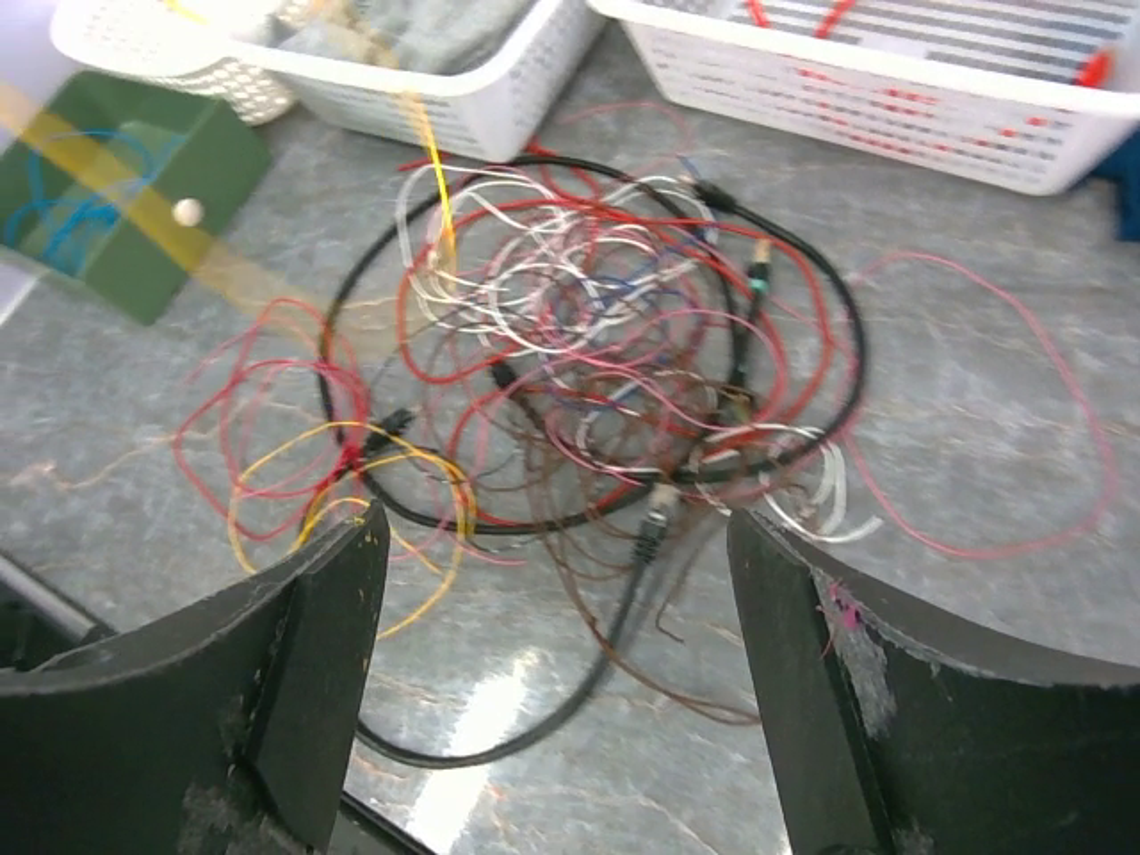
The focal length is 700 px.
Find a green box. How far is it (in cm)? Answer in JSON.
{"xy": [207, 159], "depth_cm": 54.5}
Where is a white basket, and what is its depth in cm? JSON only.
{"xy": [1003, 129], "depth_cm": 37.2}
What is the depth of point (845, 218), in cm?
45.4
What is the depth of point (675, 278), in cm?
45.8
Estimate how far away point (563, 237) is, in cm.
49.0
